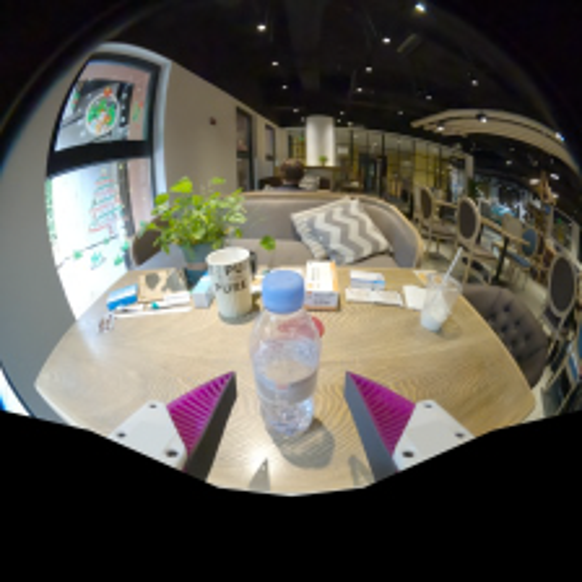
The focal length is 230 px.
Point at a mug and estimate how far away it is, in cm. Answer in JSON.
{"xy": [232, 279], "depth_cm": 42.8}
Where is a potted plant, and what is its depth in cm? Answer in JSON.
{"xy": [193, 216], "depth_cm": 53.6}
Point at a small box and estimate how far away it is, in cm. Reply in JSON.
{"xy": [320, 281], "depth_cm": 51.2}
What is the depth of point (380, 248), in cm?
128.3
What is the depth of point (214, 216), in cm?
55.4
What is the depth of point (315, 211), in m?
1.40
